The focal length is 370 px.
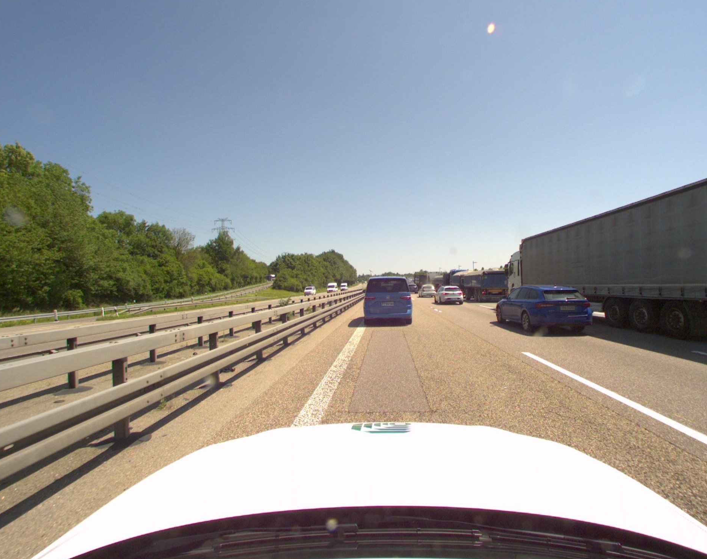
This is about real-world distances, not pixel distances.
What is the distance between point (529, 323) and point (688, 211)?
190 inches

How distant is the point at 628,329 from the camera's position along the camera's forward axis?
36.5 feet

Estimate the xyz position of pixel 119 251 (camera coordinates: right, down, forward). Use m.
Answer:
(-36.77, -4.38, 60.56)

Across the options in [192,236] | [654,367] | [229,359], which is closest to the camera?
[229,359]

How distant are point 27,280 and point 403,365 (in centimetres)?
4288

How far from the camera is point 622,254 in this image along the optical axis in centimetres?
1127

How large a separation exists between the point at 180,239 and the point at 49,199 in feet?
117

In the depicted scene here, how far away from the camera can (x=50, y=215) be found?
131 feet

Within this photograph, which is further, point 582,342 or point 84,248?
point 84,248

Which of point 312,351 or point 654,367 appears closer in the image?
point 654,367

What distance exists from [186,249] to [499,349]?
79013 millimetres

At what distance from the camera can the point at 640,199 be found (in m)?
10.4

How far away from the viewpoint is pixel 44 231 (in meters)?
37.7

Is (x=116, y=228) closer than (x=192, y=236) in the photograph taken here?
Yes

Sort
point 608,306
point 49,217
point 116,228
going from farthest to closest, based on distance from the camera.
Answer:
point 116,228 > point 49,217 > point 608,306

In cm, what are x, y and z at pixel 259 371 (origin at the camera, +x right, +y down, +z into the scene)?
(-168, 166, 674)

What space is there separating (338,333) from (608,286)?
932 centimetres

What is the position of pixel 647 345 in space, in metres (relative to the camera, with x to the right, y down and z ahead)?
(6.98, 1.55, 8.22)

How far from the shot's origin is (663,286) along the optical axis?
9.56 m

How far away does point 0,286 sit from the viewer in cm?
3613

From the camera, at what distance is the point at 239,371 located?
6.84 metres

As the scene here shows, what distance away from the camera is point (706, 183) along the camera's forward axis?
27.1ft

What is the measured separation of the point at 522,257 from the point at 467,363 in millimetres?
15222
